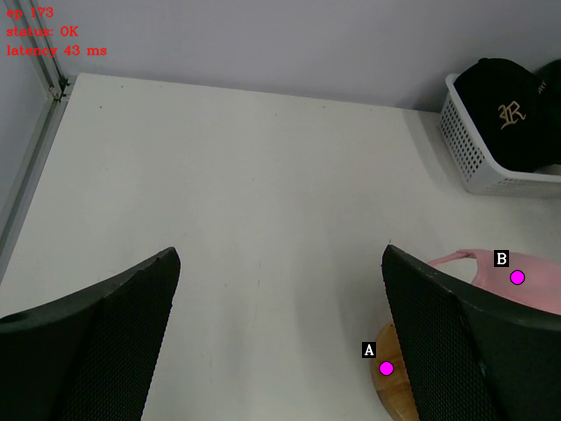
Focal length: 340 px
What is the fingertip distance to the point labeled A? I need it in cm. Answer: ~35.4 cm
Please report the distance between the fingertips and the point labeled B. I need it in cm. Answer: ~24.7 cm
